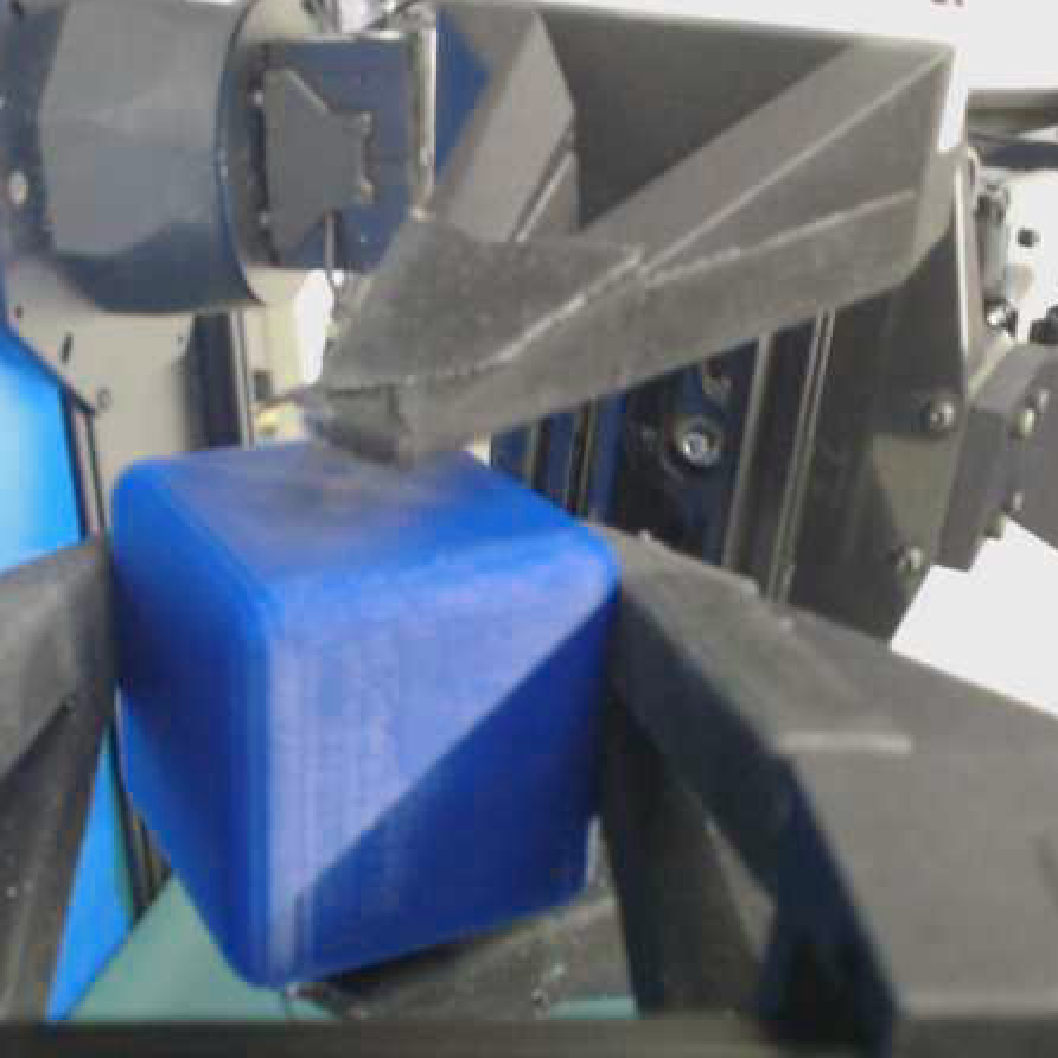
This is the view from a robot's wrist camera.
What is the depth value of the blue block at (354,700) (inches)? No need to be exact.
5 in

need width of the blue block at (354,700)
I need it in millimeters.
46 mm

